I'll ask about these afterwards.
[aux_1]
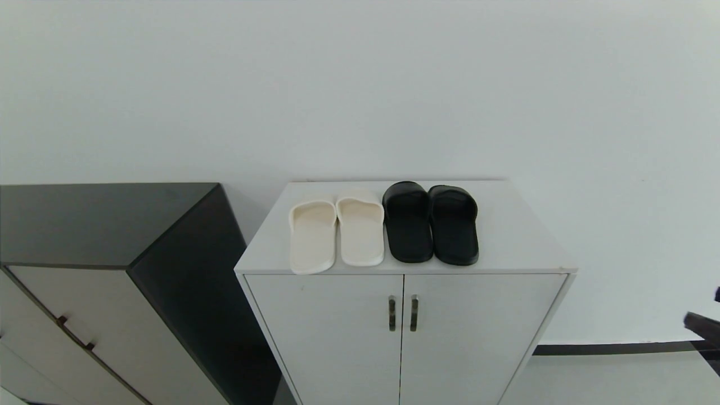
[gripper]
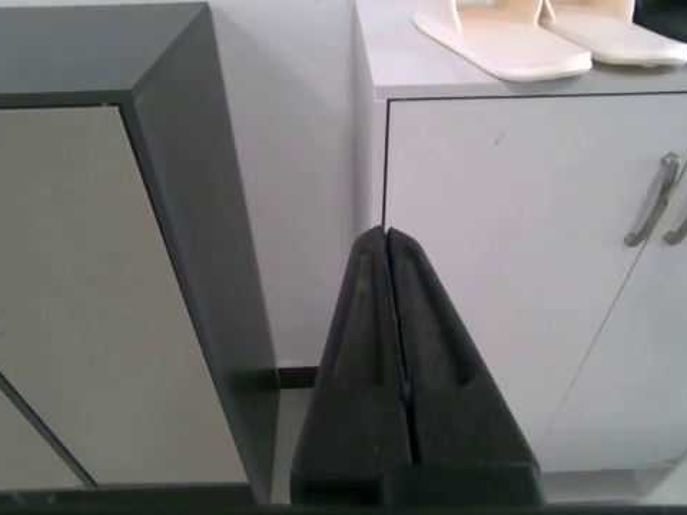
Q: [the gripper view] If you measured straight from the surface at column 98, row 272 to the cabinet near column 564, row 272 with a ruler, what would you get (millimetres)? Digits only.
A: 466
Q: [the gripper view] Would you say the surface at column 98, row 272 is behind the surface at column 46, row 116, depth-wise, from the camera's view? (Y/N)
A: Y
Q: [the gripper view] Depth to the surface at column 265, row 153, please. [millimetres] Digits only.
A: 676
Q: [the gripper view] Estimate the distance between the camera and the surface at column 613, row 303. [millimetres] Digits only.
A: 506
